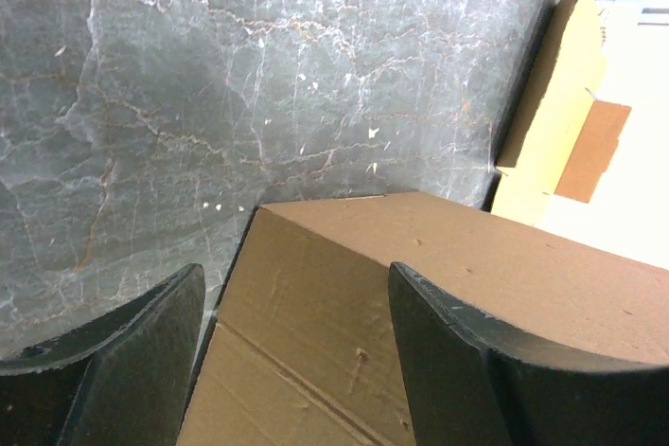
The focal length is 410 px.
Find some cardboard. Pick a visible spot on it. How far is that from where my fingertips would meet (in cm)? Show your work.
Where the fingertips would meet: pixel (294, 271), depth ≈ 14.9 cm
Cardboard: pixel (598, 138), depth ≈ 71.3 cm
Ahead = object depth − fingertip depth = 71.3 − 14.9 = 56.4 cm
Right of the fingertips ≈ 52.8 cm
Down from the fingertips ≈ -16.2 cm
Distance = √(ahead² + right² + down²) = √(56.4² + 52.8² + (-16.2)²) = 78.9 cm
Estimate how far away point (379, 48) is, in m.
0.23
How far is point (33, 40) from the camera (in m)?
0.11
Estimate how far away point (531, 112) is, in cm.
41.1
